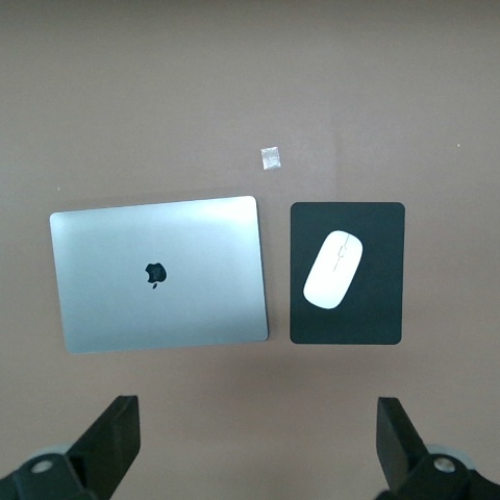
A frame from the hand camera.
Prompt: In a mirror-image copy of this photo, is the small pale scrap seen at 271,153 to the left or right of the silver laptop seen at 167,275?
A) left
B) right
Response: A

Prompt: If the items were listed from top to bottom as they appear in the image, would the white mouse seen at 338,259 come before the small pale scrap seen at 271,153?
A) no
B) yes
Response: A

Prompt: If the arm's fingers were set just wide enough for the silver laptop seen at 167,275, would they be too narrow for the white mouse seen at 338,259?
A) yes
B) no
Response: B

Prompt: After rotating this photo by 180 degrees, is the small pale scrap seen at 271,153 to the left or right of the silver laptop seen at 167,275?
A) right
B) left
Response: B

Prompt: Would the white mouse seen at 338,259 be on the right or left hand side of a person facing the camera head-on?
A) left
B) right
Response: A

